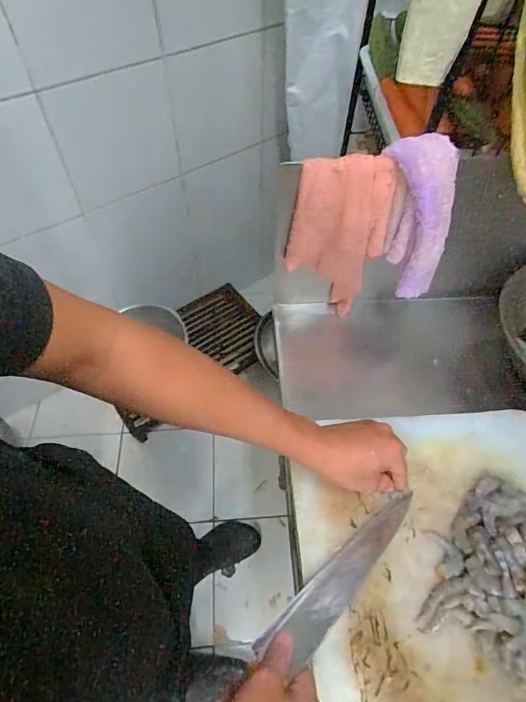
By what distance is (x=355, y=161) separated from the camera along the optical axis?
1.660 ft

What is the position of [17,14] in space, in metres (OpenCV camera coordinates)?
(-0.520, -0.711, 0.896)

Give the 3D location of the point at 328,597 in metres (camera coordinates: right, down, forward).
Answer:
(0.066, 0.247, 0.424)

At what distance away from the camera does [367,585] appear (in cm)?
45.8

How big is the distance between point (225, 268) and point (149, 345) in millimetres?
1497

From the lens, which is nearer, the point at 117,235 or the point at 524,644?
the point at 524,644

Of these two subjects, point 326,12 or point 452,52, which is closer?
point 452,52

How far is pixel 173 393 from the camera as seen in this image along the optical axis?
1.161ft

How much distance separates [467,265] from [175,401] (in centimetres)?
55.0

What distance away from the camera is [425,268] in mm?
582

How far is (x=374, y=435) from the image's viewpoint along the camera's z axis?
17.70 inches

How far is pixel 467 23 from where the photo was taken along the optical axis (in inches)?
19.63

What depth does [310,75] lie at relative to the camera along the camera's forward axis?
1111 mm

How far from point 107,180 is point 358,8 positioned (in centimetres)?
87.9

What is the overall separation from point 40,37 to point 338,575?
1207 mm

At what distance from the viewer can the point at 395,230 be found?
1.855ft

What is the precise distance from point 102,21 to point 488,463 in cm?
117.1

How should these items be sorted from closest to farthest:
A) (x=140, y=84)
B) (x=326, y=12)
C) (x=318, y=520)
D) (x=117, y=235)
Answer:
(x=318, y=520), (x=326, y=12), (x=140, y=84), (x=117, y=235)

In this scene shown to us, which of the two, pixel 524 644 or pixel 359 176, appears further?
pixel 359 176

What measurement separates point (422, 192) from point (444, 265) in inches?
8.82

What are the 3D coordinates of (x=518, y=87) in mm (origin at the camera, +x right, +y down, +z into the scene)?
(288, -298, 479)

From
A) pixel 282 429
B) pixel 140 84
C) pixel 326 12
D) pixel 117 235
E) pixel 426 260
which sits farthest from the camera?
pixel 117 235

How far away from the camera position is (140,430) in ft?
4.642
